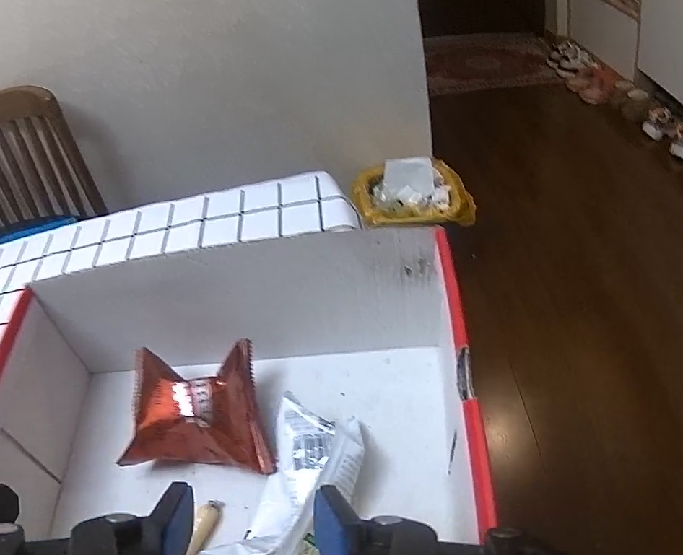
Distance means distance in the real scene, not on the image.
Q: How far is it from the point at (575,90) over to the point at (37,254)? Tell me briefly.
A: 7.7 ft
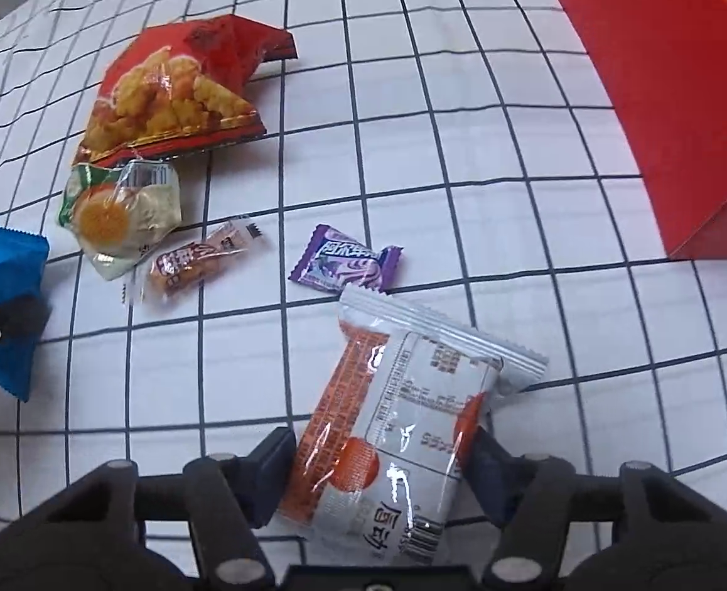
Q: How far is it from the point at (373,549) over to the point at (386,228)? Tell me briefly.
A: 0.4 ft
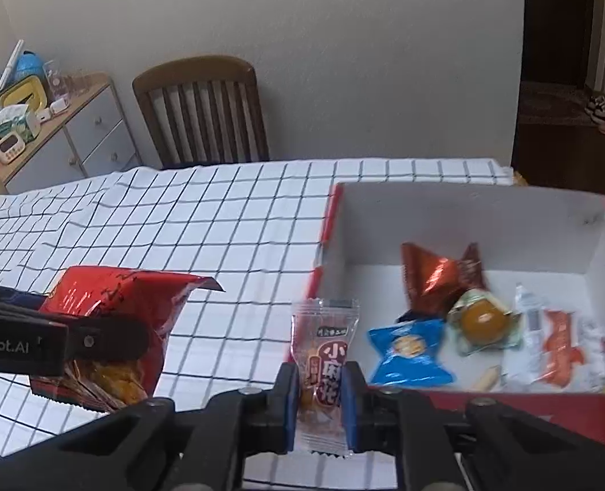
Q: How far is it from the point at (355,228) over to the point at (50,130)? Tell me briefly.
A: 3.2 ft
